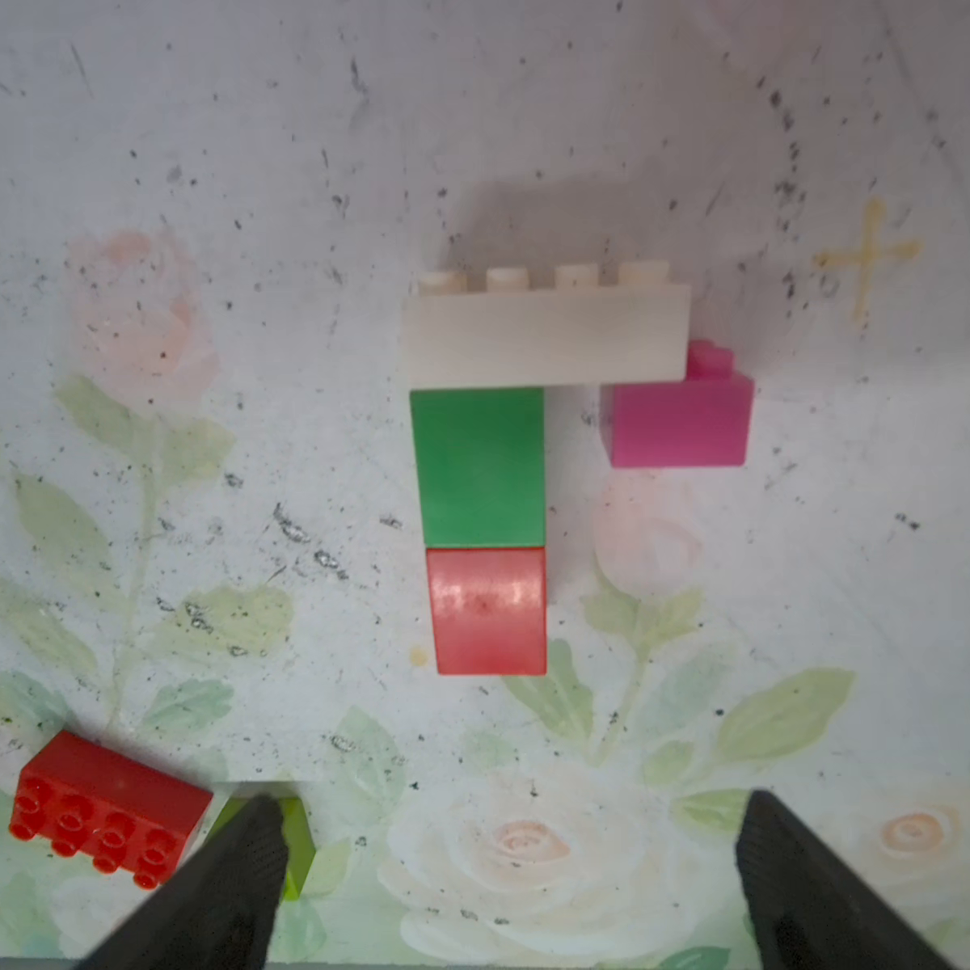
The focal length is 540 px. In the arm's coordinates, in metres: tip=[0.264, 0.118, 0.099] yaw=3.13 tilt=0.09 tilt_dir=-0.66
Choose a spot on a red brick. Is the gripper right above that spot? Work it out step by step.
Red brick: pixel (488, 609)
Spot straight below the gripper: (528, 613)
Gap right in the image ≈ -0.011 m
Gap up in the image ≈ 0.001 m
Image right, in the arm's axes = (cos(yaw), sin(yaw)) = (cos(3.13), sin(3.13)) = (-1.000, 0.012)
Image up, in the arm's axes = (-sin(yaw), cos(yaw)) = (-0.012, -1.000)
Move = gap right · image right + gap up · image up = -0.011 · (-1.000, 0.012) + 0.001 · (-0.012, -1.000) = (0.011, -0.001) m
Target = tip + move = (0.264, 0.118) + (0.011, -0.001) = (0.275, 0.117) m
Length of the move = √(0.011² + (-0.001)²) = 0.011 m
Lined up (within 0.02 m)? 0.011 < 0.02, so yes
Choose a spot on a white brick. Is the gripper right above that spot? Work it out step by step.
White brick: pixel (546, 335)
Spot straight below the gripper: (528, 613)
Gap right in the image ≈ 0.003 m
Gap up in the image ≈ 0.068 m
Image right, in the arm's axes = (cos(yaw), sin(yaw)) = (cos(3.13), sin(3.13)) = (-1.000, 0.012)
Image up, in the arm's axes = (-sin(yaw), cos(yaw)) = (-0.012, -1.000)
Move = gap right · image right + gap up · image up = 0.003 · (-1.000, 0.012) + 0.068 · (-0.012, -1.000) = (-0.004, -0.068) m
Target = tip + move = (0.264, 0.118) + (-0.004, -0.068) = (0.260, 0.050) m
Length of the move = √((-0.004)² + (-0.068)²) = 0.068 m
Lined up (within 0.02 m)? 0.068 ≥ 0.02, so no
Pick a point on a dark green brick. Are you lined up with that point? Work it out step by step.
Dark green brick: pixel (477, 466)
Spot straight below the gripper: (528, 613)
Gap right in the image ≈ -0.013 m
Gap up in the image ≈ 0.039 m
Image right, in the arm's axes = (cos(yaw), sin(yaw)) = (cos(3.13), sin(3.13)) = (-1.000, 0.012)
Image up, in the arm's axes = (-sin(yaw), cos(yaw)) = (-0.012, -1.000)
Move = gap right · image right + gap up · image up = -0.013 · (-1.000, 0.012) + 0.039 · (-0.012, -1.000) = (0.013, -0.039) m
Target = tip + move = (0.264, 0.118) + (0.013, -0.039) = (0.277, 0.079) m
Length of the move = √(0.013² + (-0.039)²) = 0.041 m
Lined up (within 0.02 m)? 0.041 ≥ 0.02, so no
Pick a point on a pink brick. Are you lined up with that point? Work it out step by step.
Pink brick: pixel (681, 419)
Spot straight below the gripper: (528, 613)
Gap right in the image ≈ 0.035 m
Gap up in the image ≈ 0.051 m
Image right, in the arm's axes = (cos(yaw), sin(yaw)) = (cos(3.13), sin(3.13)) = (-1.000, 0.012)
Image up, in the arm's axes = (-sin(yaw), cos(yaw)) = (-0.012, -1.000)
Move = gap right · image right + gap up · image up = 0.035 · (-1.000, 0.012) + 0.051 · (-0.012, -1.000) = (-0.036, -0.051) m
Target = tip + move = (0.264, 0.118) + (-0.036, -0.051) = (0.228, 0.067) m
Length of the move = √((-0.036)² + (-0.051)²) = 0.062 m
Lined up (within 0.02 m)? 0.062 ≥ 0.02, so no
